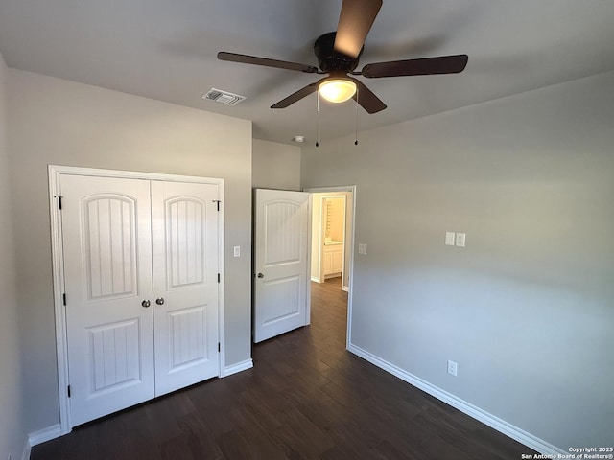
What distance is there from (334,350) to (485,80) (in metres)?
3.11

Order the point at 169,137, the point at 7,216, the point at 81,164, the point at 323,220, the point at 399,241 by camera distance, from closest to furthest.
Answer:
the point at 7,216, the point at 81,164, the point at 169,137, the point at 399,241, the point at 323,220

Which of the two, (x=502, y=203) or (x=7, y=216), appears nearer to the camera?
(x=7, y=216)

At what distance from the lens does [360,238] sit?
3.30 metres

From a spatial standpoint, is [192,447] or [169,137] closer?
[192,447]

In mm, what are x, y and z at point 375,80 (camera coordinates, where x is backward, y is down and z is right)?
(-1958, -1055, 485)

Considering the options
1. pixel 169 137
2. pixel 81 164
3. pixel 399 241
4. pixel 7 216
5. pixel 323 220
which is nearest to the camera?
pixel 7 216

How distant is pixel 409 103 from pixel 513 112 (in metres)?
0.78

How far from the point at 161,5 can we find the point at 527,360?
10.6ft

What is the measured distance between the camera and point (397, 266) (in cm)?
294

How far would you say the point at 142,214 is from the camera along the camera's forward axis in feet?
7.66

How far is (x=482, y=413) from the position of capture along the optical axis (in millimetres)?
2346

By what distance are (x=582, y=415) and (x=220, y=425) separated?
2636mm

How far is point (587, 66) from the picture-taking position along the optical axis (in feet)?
5.64

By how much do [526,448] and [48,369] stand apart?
3607 mm

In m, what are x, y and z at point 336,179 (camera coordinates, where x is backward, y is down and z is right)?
(-3.58, -0.65, 0.38)

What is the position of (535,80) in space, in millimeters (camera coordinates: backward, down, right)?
(-1898, -1029, 1569)

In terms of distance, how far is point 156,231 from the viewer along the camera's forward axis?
241cm

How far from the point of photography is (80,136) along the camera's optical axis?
208 centimetres

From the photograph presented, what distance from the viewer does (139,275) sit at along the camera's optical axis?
236 centimetres

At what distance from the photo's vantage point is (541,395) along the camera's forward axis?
6.77 feet

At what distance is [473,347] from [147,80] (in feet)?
11.1
